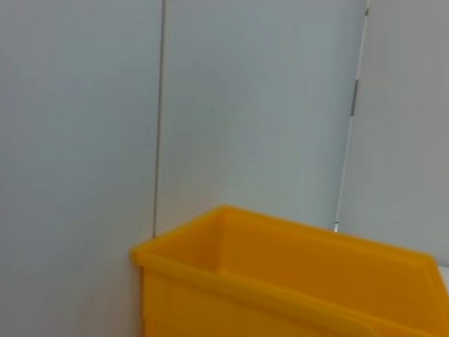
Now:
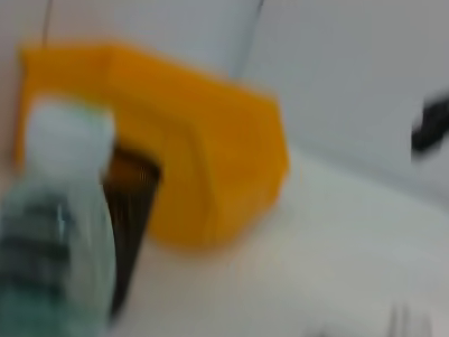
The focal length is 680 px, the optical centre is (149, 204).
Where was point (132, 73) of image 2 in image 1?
[249, 240]
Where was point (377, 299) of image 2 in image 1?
out of view
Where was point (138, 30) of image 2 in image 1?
[243, 186]
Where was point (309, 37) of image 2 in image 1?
[420, 142]
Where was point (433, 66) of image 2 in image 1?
out of view
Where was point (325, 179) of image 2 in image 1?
out of view
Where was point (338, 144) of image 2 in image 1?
out of view
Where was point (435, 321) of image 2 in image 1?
out of view
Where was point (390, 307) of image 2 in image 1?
out of view
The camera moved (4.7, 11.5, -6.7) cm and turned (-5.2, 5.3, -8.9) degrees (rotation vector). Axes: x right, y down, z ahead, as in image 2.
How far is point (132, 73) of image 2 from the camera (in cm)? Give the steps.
Same point in image 1: (249, 240)
Lens distortion: small
Without the rotation = (249, 240) rotated by (5.2, -5.3, 8.9) degrees = (184, 188)
Parallax in y = 188 - 73 = 115 px
Pixels from centre = 188 - 204 = -16 px
Depth = (focal length * move down - pixels from centre * move ahead) / parallax = (680 * 11.5 - (-16) * (-6.7)) / 115 = (7820 - 107.2) / 115 = 7712.8 / 115 = 67.1 cm
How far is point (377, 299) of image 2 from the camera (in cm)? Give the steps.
Same point in image 1: out of view, so can't triangulate
Depth by eye ≈ 56.2 cm
